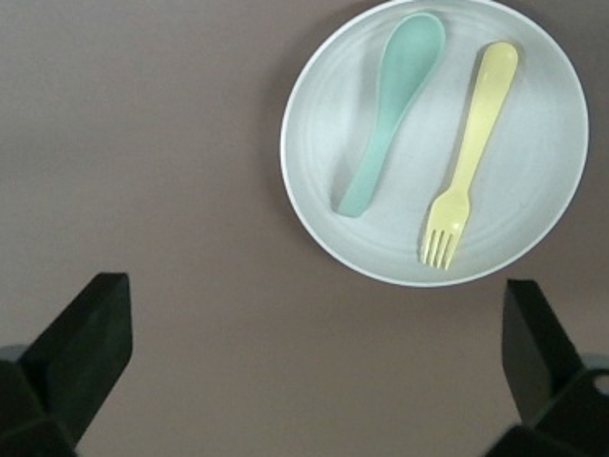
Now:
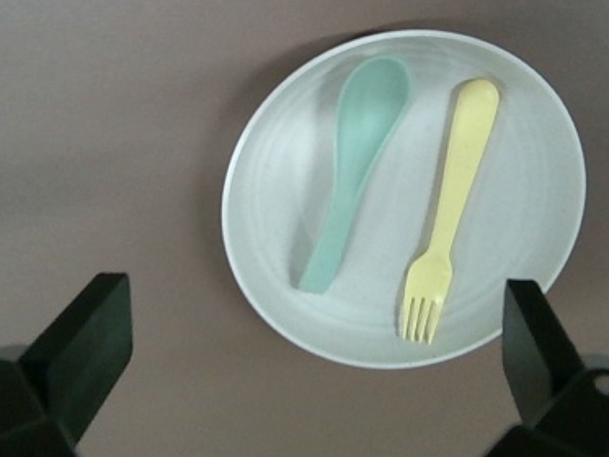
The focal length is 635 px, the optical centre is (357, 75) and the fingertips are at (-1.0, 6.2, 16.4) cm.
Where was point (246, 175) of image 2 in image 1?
[301, 109]
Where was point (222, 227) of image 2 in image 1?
[280, 151]
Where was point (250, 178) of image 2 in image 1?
[305, 112]
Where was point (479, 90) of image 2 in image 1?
[501, 52]
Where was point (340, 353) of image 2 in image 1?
[370, 269]
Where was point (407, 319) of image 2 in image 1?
[428, 248]
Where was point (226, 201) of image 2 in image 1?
[284, 129]
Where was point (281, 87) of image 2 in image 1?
[334, 36]
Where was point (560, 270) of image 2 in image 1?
[563, 211]
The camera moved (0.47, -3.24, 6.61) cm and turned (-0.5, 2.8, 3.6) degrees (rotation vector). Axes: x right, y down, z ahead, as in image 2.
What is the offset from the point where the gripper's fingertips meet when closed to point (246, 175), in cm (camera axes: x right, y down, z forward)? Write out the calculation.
Match in image 1: (301, 109)
Lens distortion: small
Without the rotation = (301, 109) rotated by (0.5, -2.8, -3.6) degrees = (272, 108)
Disparity in y = 108 - 175 = -67 px
Pixels from centre = 108 - 75 = 33 px
Depth = (focal length · move down - pixels from centre · move ahead) / disparity = (635 · (-3.24) - 33 · 6.61) / (-67) = (-2057.4 - 218.13) / (-67) = -2275.53 / (-67) = 34.0 cm
Right of the camera = (x - centre x) · depth / focal length = (246 - 357) · 34.0 / 635 = -5.9 cm
Down from the camera = (y - centre y) · depth / focal length = (175 - 75) · 34.0 / 635 = 5.4 cm
Offset = (right, down, depth) - fingertips = (-5.9, 5.4, 34.0) - (-1.0, 6.2, 16.4) = (-4.9, -0.8, 17.6) cm
If I closed now, would that point be between the fingertips? no
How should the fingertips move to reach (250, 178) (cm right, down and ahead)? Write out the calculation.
Match in image 1: (305, 112)
Lens distortion: small
Without the rotation = (305, 112) rotated by (0.5, -2.8, -3.6) degrees = (276, 111)
Disparity in y = 111 - 178 = -67 px
Pixels from centre = 111 - 75 = 36 px
Depth = (focal length · move down - pixels from centre · move ahead) / disparity = (635 · (-3.24) - 36 · 6.61) / (-67) = (-2057.4 - 237.96) / (-67) = -2295.36 / (-67) = 34.3 cm
Right of the camera = (x - centre x) · depth / focal length = (250 - 357) · 34.3 / 635 = -5.8 cm
Down from the camera = (y - centre y) · depth / focal length = (178 - 75) · 34.3 / 635 = 5.6 cm
Offset = (right, down, depth) - fingertips = (-5.8, 5.6, 34.3) - (-1.0, 6.2, 16.4) = (-4.8, -0.6, 17.9) cm
If I closed now, would that point be between the fingertips? no
